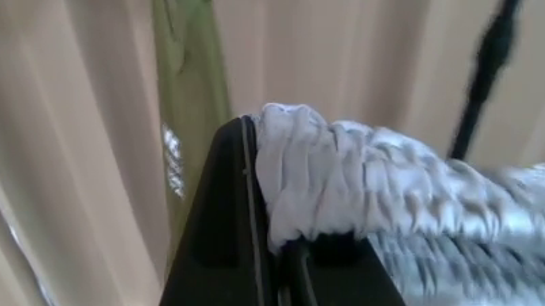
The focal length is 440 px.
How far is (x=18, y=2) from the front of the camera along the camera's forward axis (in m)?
0.461

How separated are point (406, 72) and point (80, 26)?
495 mm

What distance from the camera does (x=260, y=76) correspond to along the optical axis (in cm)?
63.6

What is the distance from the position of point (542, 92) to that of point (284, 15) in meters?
0.561

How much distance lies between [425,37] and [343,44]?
0.137m

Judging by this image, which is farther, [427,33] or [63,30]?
[427,33]

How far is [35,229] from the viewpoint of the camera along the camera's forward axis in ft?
2.164

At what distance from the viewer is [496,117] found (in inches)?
33.98

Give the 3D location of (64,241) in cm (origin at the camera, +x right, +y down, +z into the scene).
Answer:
(-35.4, 15.2, 70.7)

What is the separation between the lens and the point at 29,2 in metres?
0.465

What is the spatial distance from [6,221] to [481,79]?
2.183 ft

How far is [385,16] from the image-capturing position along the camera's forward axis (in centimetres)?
64.3

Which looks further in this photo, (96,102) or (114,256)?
(114,256)

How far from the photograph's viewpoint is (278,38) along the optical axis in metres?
0.606

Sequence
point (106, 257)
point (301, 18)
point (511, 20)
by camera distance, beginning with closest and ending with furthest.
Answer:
point (511, 20) → point (301, 18) → point (106, 257)

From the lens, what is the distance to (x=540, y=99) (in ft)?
2.853

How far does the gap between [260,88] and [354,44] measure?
0.495ft

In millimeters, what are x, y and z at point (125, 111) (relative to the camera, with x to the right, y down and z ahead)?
(-205, -58, 591)

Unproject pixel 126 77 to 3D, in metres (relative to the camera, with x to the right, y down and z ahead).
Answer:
(-0.192, -0.099, 0.560)

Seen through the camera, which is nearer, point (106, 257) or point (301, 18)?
point (301, 18)

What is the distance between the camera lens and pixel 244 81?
632mm

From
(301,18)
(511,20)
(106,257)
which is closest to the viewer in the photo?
(511,20)

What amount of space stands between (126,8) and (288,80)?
25.5 centimetres
